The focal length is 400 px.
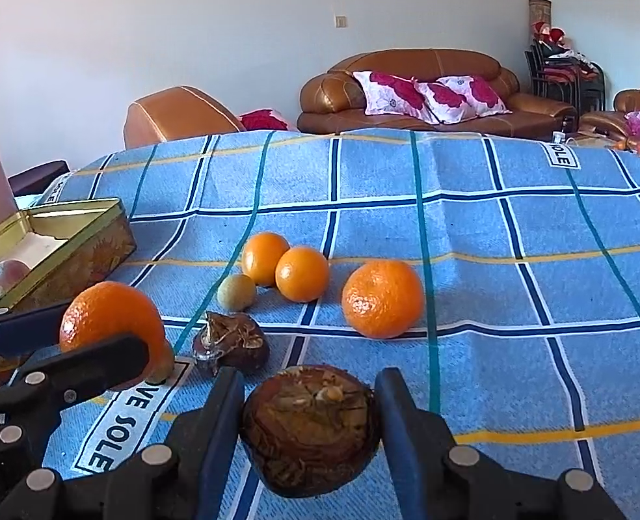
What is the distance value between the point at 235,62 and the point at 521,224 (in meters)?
2.553

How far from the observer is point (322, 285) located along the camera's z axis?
261 mm

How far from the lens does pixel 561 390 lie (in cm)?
17.5

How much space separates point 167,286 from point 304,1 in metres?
2.794

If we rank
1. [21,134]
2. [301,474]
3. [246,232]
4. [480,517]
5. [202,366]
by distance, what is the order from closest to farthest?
[480,517], [301,474], [202,366], [246,232], [21,134]

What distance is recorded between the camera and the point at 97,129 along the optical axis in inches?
84.40

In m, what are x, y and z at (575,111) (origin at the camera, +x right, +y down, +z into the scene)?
(2.231, -1.310, 2.794)

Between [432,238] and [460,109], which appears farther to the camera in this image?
[460,109]

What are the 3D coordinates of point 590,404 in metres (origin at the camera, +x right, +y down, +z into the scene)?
(0.143, 0.073, 0.163)

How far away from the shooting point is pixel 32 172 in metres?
1.826

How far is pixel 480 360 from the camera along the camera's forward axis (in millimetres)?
201

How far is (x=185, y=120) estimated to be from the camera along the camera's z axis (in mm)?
1294

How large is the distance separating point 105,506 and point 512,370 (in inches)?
7.94

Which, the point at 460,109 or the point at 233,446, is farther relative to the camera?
the point at 460,109

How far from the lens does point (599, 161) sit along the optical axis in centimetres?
33.4

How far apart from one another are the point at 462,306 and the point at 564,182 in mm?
193

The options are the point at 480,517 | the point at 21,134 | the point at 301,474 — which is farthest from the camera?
the point at 21,134

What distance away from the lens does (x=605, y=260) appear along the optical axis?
0.258 meters

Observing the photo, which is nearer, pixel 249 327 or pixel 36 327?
pixel 36 327

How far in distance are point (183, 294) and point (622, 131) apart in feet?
10.889

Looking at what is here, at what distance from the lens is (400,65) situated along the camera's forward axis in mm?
2657

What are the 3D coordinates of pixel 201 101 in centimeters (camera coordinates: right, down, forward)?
(-43.5, -59.1, 135.6)

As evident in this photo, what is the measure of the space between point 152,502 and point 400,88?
258.0cm
